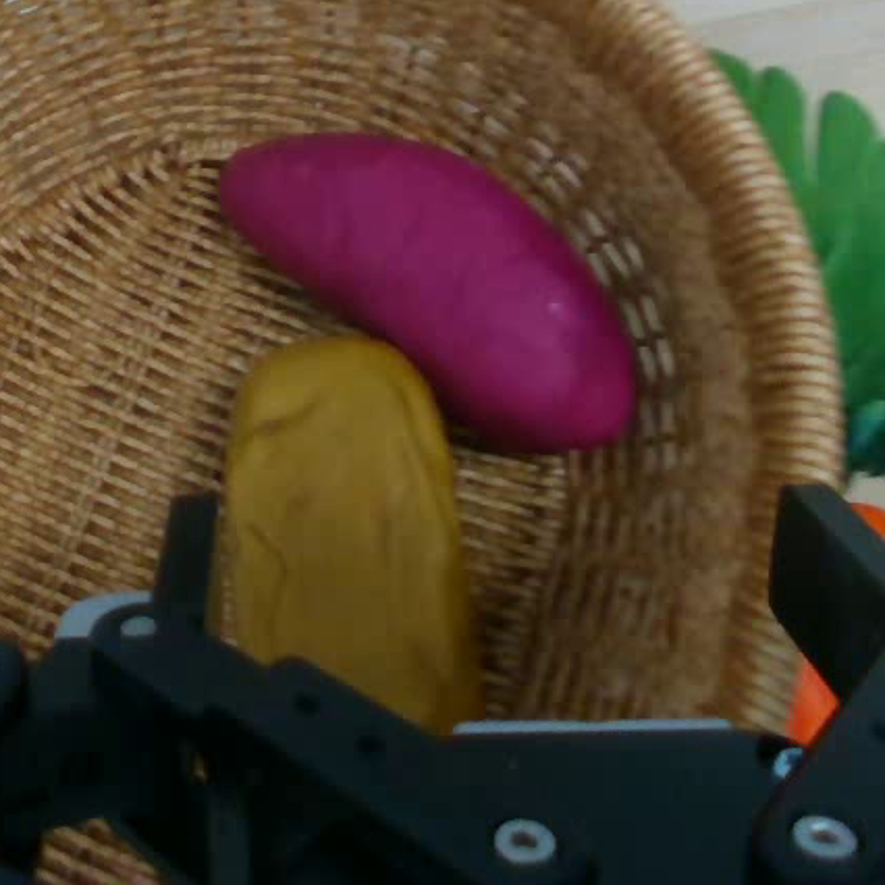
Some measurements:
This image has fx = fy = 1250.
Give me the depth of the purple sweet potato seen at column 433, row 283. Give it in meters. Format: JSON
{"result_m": 0.263}
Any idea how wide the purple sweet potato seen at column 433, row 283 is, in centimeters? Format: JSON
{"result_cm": 4.2}
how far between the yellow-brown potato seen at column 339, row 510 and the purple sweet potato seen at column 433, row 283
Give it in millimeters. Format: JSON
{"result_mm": 53}
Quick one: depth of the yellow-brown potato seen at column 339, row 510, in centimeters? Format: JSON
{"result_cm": 24.4}
